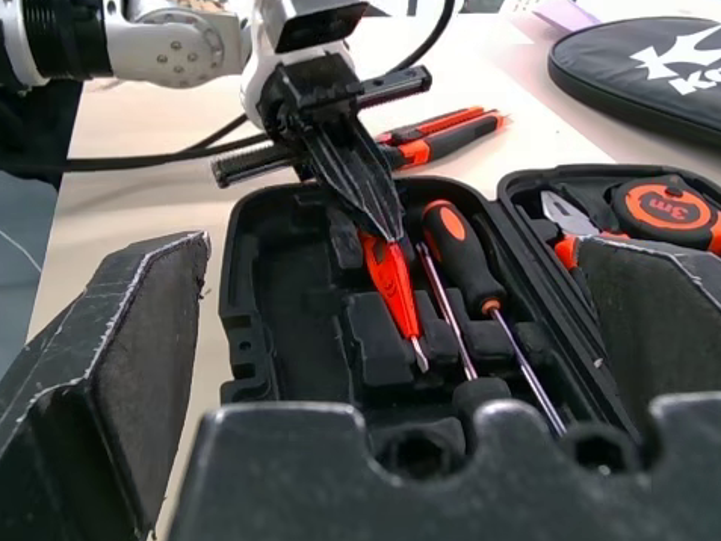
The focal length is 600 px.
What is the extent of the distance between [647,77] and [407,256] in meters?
0.328

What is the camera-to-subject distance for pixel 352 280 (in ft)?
0.962

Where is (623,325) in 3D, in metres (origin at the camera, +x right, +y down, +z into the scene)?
(0.039, 0.008, 0.089)

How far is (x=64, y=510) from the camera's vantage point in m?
0.061

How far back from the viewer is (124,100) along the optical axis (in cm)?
48.1

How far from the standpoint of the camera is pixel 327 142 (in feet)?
0.926

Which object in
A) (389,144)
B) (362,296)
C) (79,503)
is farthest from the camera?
(389,144)

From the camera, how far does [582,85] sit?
0.511 m

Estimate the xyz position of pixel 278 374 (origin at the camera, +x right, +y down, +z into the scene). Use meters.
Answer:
(-0.032, 0.041, 0.243)

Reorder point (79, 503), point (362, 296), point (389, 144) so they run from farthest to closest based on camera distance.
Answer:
point (389, 144) → point (362, 296) → point (79, 503)

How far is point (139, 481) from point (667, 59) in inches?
22.77

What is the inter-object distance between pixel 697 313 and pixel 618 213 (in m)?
0.287

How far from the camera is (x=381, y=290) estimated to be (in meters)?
0.274

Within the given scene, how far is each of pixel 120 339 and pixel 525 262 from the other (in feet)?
0.810

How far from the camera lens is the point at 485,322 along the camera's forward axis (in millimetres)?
260

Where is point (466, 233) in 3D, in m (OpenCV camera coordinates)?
(0.054, -0.020, 0.306)

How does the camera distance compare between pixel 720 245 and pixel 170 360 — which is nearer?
pixel 170 360

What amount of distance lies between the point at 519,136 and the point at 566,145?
0.035 meters

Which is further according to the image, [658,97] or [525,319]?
[658,97]

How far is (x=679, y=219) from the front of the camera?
0.325 meters

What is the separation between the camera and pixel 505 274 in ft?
0.955

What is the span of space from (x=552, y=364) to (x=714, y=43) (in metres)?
0.450

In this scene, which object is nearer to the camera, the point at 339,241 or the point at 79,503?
the point at 79,503
